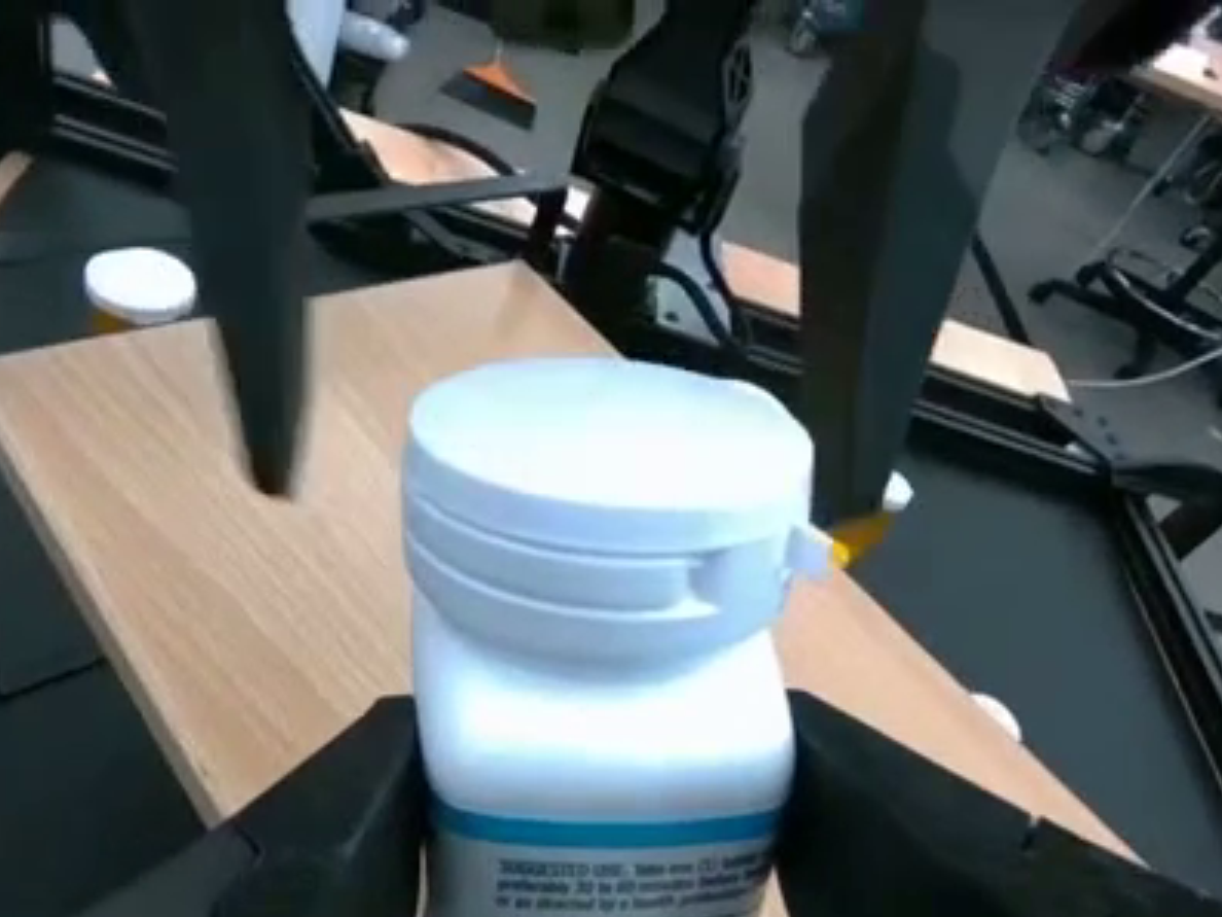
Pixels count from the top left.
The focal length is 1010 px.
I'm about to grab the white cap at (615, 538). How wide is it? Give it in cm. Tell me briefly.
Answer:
In reality, the white cap at (615, 538) is 3.6 cm wide.
